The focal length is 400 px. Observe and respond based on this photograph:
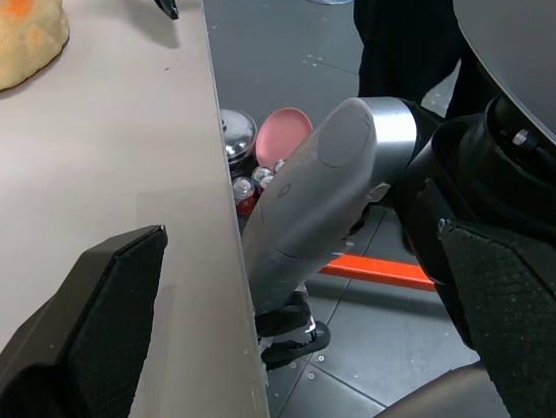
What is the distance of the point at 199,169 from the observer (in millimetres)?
148

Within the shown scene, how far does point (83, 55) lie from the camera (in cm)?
19.2

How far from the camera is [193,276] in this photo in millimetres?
120

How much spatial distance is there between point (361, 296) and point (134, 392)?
89.3cm

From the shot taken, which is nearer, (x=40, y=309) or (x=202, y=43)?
(x=40, y=309)

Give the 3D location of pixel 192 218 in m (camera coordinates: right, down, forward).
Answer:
(-0.029, 0.003, 0.134)

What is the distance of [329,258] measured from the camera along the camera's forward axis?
15.61 inches

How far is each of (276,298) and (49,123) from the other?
0.36 m

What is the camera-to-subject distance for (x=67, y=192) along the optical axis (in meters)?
0.14

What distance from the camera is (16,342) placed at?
6.0 centimetres

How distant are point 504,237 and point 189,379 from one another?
8.2cm

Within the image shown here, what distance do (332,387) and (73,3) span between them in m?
0.81

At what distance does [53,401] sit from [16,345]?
1.0 centimetres

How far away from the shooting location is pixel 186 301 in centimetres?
11.5

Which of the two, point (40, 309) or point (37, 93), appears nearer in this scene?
point (40, 309)

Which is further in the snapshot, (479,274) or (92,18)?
(92,18)

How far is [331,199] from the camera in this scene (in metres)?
0.33

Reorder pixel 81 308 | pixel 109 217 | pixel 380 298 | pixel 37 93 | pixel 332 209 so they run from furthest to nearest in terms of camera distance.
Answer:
1. pixel 380 298
2. pixel 332 209
3. pixel 37 93
4. pixel 109 217
5. pixel 81 308

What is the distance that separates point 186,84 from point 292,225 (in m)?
0.21

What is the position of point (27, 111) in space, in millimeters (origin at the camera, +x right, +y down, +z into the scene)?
(-107, -42, 167)

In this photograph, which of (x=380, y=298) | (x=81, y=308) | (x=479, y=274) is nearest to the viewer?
(x=81, y=308)

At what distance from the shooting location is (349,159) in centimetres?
30.2

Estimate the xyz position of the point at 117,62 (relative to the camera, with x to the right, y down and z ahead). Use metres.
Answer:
(-0.077, -0.070, 0.189)
